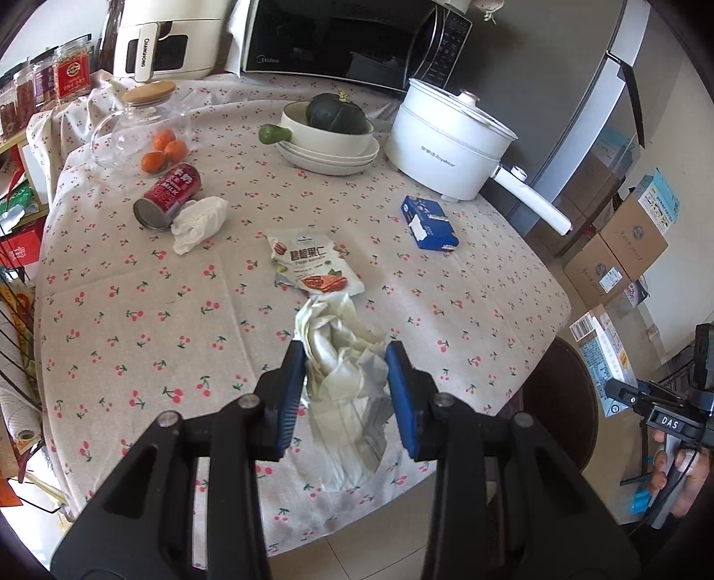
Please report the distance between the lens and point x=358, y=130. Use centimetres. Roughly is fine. Approximately 38 cm.
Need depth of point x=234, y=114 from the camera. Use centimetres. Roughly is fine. Approximately 42 cm.
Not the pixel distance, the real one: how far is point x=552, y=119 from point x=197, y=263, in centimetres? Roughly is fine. Approximately 75 cm.
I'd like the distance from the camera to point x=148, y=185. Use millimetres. Approximately 297 mm.
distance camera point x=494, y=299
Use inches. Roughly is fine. Approximately 13 in.
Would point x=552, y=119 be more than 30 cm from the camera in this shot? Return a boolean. True
